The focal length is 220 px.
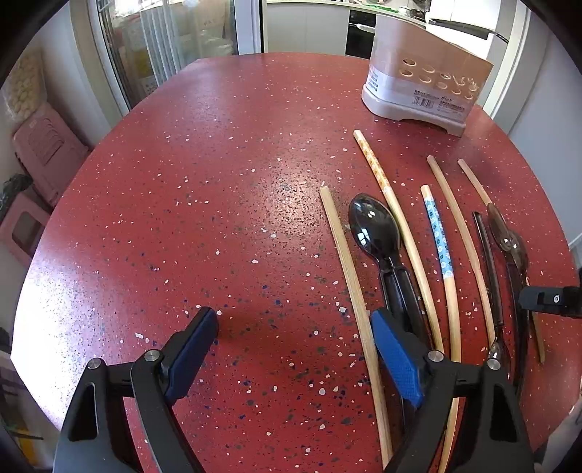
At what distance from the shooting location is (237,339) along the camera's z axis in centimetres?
11.2

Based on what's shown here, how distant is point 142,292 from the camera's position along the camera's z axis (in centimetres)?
12.3

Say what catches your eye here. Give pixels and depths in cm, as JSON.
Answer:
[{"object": "black spoon", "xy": [374, 226], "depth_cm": 13.5}, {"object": "speckled red desk", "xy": [217, 182], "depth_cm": 16.6}, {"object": "orange-patterned chopstick", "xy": [386, 189], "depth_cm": 15.8}, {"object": "blue-flowered chopstick", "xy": [439, 243], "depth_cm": 13.6}, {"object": "plain bamboo chopstick", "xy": [349, 284], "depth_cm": 12.7}]

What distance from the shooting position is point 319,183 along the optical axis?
0.164 meters

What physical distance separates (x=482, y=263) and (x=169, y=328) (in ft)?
0.752

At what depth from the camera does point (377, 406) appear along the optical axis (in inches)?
3.66

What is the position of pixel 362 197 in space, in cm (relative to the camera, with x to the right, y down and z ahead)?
(4.9, -3.6, 15.1)

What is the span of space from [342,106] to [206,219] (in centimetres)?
21.0

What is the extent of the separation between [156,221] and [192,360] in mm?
117

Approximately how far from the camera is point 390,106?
207mm

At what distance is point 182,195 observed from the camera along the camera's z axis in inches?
6.33

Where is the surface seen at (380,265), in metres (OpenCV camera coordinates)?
(0.054, 0.010, 0.131)

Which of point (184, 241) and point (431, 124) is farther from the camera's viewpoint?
point (431, 124)

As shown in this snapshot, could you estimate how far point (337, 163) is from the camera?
6.92 inches

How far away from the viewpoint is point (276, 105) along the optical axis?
0.228 meters

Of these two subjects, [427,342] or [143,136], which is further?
[143,136]

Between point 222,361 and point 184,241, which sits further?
point 184,241

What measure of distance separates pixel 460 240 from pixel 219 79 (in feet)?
1.370
